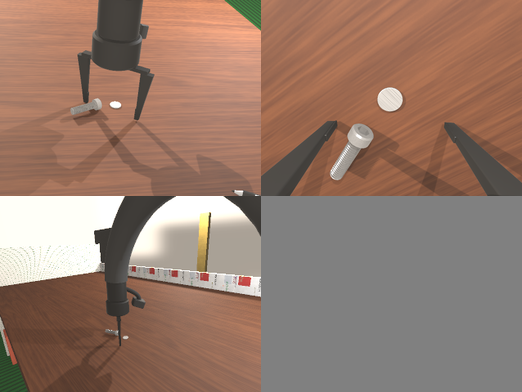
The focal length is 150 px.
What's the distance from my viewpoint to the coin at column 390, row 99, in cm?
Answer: ~11.6 centimetres
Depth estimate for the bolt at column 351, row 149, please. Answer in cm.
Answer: ~11.7 centimetres
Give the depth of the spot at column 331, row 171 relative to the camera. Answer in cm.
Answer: ~12.9 centimetres
